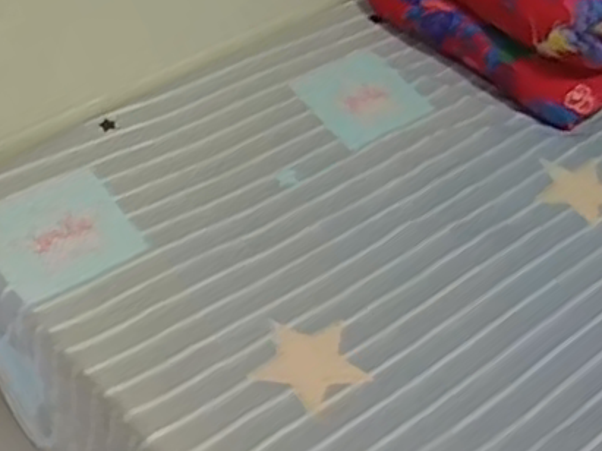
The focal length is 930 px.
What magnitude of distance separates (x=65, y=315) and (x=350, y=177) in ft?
1.787

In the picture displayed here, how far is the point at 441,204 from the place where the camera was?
5.274 ft

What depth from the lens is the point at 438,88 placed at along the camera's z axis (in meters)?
1.697

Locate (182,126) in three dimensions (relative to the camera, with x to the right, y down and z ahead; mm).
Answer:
(-207, -175, 1640)

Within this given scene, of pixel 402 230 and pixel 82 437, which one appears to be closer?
pixel 82 437

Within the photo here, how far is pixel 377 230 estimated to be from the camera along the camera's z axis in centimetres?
158.0

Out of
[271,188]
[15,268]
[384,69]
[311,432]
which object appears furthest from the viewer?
[384,69]

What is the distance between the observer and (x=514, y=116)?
1673 millimetres

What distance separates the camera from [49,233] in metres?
1.431

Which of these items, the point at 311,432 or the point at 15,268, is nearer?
the point at 311,432

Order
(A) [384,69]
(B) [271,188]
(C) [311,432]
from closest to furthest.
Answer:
(C) [311,432] → (B) [271,188] → (A) [384,69]

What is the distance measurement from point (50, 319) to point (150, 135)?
441mm

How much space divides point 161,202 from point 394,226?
397 millimetres

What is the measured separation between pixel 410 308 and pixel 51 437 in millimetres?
564

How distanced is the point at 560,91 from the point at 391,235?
415 mm

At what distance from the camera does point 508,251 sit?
151.3 centimetres

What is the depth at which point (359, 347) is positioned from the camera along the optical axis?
138.1 centimetres

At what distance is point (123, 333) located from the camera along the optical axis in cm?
127.4

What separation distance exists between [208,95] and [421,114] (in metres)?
0.392

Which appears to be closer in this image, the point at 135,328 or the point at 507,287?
the point at 135,328

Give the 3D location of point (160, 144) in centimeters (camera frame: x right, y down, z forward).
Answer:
(-24.1, -14.1, 161.2)

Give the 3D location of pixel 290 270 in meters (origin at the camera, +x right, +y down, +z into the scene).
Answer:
(-0.016, 0.074, 1.556)

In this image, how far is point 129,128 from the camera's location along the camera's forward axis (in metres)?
1.605
